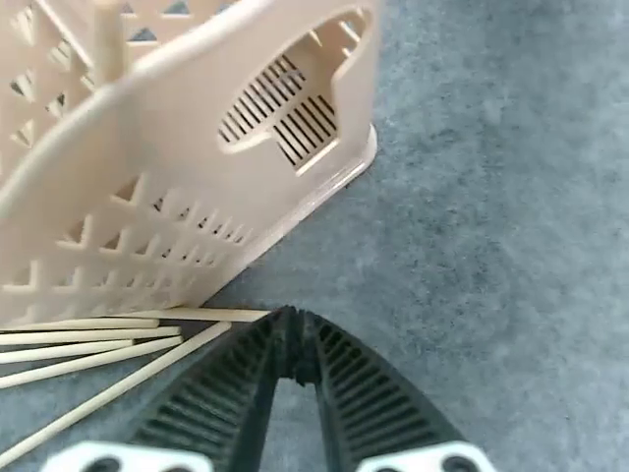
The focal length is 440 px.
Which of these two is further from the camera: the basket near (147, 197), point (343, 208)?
Point (343, 208).
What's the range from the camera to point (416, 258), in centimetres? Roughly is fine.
Approximately 21 centimetres.
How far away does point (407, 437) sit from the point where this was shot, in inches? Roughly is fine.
Approximately 3 inches.
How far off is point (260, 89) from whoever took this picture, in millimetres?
Approximately 238 millimetres.
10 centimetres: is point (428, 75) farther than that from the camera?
Yes.
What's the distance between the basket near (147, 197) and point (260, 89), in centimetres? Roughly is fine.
Approximately 14 centimetres.
